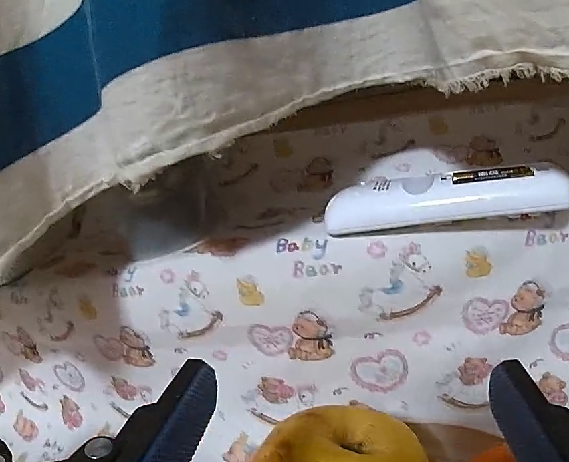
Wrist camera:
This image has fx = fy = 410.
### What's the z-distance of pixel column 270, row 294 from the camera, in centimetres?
24.0 cm

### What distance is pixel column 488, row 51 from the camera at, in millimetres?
140 mm

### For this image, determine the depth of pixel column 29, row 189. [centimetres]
20.4 cm

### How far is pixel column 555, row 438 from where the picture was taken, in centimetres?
6.3 cm

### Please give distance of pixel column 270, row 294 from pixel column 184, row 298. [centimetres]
5.8 cm

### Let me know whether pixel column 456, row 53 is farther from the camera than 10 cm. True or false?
true

